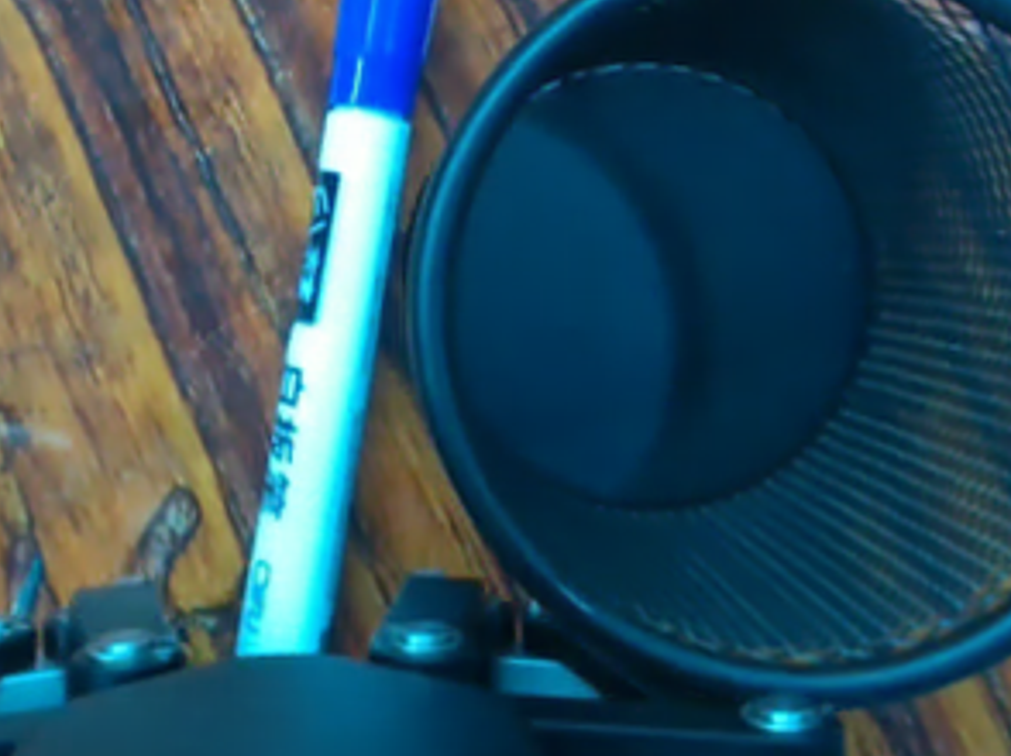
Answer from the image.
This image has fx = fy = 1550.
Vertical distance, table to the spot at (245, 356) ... 0.00 m.
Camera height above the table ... 0.28 m.
